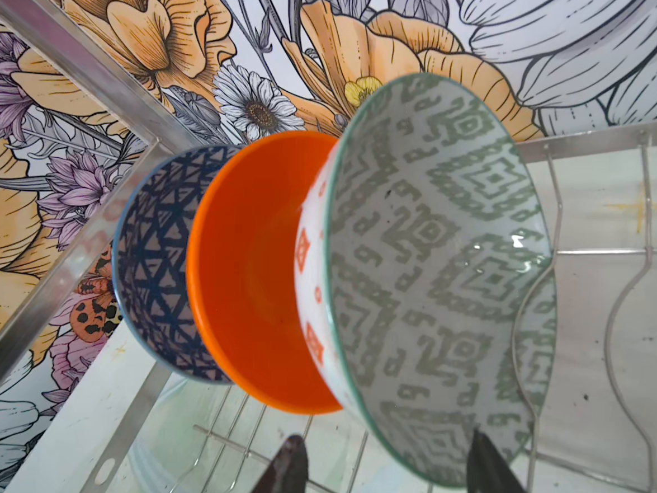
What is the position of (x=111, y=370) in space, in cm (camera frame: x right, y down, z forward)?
(-23.4, 12.7, 46.1)

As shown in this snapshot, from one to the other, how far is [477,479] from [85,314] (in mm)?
587

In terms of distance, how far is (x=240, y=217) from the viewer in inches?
6.10

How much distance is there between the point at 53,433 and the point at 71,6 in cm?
44.1

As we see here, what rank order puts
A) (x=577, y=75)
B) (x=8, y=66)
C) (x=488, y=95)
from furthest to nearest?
(x=8, y=66), (x=488, y=95), (x=577, y=75)

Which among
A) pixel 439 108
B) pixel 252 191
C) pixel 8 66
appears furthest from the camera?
pixel 8 66

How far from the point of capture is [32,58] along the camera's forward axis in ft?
1.628

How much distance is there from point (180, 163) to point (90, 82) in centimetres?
7.3

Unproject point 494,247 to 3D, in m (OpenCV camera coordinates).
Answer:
(0.074, 0.001, 0.157)

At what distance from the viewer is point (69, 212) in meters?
0.531

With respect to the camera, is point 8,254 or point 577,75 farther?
point 8,254

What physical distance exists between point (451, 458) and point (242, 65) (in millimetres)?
389

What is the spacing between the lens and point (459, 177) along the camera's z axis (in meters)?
0.148

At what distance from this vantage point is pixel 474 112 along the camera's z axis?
0.435 ft

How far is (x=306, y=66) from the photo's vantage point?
0.349 m

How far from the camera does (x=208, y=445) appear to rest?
300 millimetres

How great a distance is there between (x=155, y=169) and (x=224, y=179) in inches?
2.37

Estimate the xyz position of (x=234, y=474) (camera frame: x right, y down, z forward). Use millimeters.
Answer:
(-60, 143, 268)

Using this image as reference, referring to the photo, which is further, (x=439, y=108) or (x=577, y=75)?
(x=577, y=75)

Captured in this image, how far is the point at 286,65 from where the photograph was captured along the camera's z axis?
36.1 centimetres

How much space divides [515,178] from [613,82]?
140 mm

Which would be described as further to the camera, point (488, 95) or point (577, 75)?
point (488, 95)

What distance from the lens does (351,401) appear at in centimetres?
8.5
